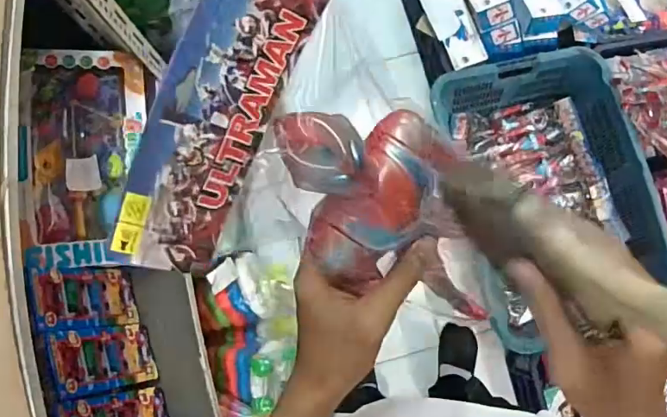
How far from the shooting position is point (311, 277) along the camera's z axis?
0.332m

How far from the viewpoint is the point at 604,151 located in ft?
4.453

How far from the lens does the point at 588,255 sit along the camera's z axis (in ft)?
0.662

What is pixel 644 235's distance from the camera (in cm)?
122.2

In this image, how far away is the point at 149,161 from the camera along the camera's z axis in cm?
21.0

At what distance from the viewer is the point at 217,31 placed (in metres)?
0.209

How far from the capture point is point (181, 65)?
203mm

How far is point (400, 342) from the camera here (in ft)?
4.902

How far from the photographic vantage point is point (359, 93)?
1721 millimetres
